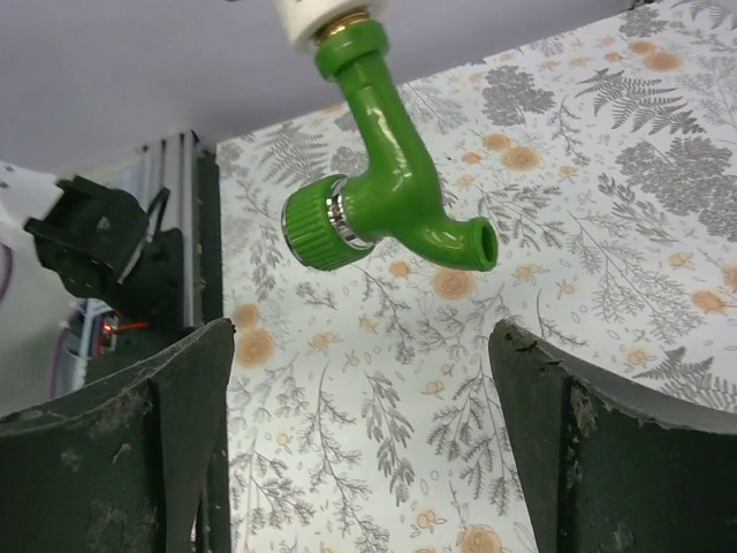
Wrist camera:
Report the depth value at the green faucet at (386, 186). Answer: 6.5 inches
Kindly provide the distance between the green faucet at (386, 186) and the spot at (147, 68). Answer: 23.3 inches
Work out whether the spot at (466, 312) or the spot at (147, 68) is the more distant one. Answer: The spot at (147, 68)
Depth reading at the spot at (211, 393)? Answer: 5.0 inches
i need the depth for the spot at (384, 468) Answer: 13.7 inches
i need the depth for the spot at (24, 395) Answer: 17.9 inches
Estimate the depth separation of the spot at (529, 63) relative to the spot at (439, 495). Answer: 11.0 inches
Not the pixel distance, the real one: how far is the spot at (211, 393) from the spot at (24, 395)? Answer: 17.9 inches
